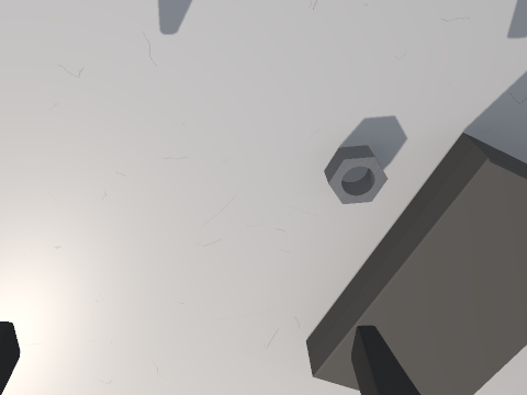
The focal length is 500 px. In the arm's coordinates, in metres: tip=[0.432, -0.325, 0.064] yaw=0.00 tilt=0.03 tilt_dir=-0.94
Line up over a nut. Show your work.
Nut: at (361, 185)
Where the gripper would land: (197, 216)
Error right in the picture: about 0.063 m
Error up in the picture: about 0.018 m
Picture right, in the arm's axes = (cos(yaw), sin(yaw)) = (cos(0.00), sin(0.00)) = (1.000, 0.000)
Picture up, in the arm's axes = (-sin(yaw), cos(yaw)) = (0.000, 1.000)
Move = error right * picture right + error up * picture up = 0.063 * (1.000, 0.000) + 0.018 * (0.000, 1.000) = (0.063, 0.018) m
Target = tip + move = (0.432, -0.325) + (0.063, 0.018) = (0.495, -0.307) m
Length of the move = sqrt(0.063^2 + 0.018^2) = 0.066 m
Lined up to begin with (within 0.02 m)? 0.066 >= 0.02, so no
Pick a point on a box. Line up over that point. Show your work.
Box: at (467, 272)
Where the gripper would land: (197, 216)
Error right in the picture: about 0.105 m
Error up in the picture: about -0.010 m
Picture right, in the arm's axes = (cos(yaw), sin(yaw)) = (cos(0.00), sin(0.00)) = (1.000, 0.000)
Picture up, in the arm's axes = (-sin(yaw), cos(yaw)) = (0.000, 1.000)
Move = error right * picture right + error up * picture up = 0.105 * (1.000, 0.000) + (-0.010) * (0.000, 1.000) = (0.105, -0.010) m
Target = tip + move = (0.432, -0.325) + (0.105, -0.010) = (0.537, -0.335) m
Length of the move = sqrt(0.105^2 + (-0.010)^2) = 0.105 m
Lined up to begin with (within 0.02 m)? 0.105 >= 0.02, so no
